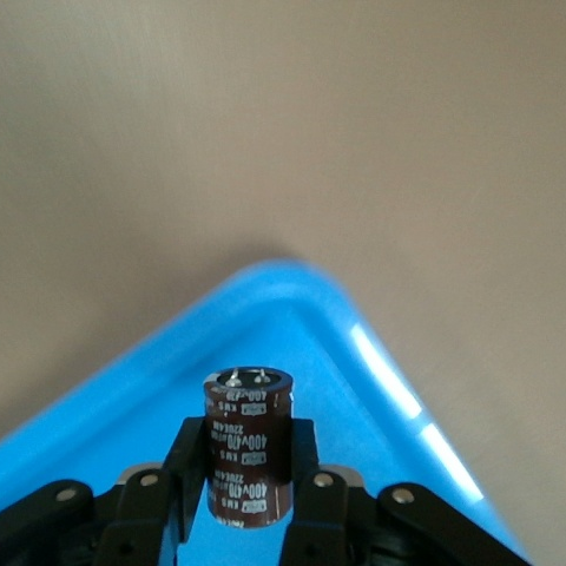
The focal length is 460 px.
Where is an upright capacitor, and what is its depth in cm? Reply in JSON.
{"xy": [247, 446], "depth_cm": 13.8}
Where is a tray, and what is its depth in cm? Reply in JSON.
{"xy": [390, 390], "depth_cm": 20.6}
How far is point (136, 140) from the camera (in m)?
0.22
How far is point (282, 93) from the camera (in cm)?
22.2
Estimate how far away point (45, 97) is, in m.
0.22
